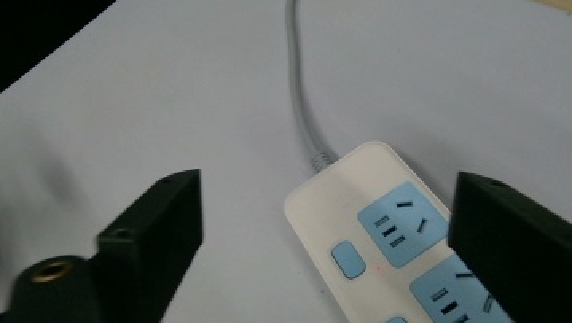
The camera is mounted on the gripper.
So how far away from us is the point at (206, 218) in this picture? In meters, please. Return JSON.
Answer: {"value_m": 0.241}
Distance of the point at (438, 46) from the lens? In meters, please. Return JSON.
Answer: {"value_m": 0.245}
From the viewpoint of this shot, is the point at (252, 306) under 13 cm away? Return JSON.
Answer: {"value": false}
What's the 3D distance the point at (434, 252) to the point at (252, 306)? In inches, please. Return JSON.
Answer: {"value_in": 4.3}
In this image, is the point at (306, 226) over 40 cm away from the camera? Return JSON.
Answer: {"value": false}
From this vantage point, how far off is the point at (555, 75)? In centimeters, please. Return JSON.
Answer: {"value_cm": 21.0}
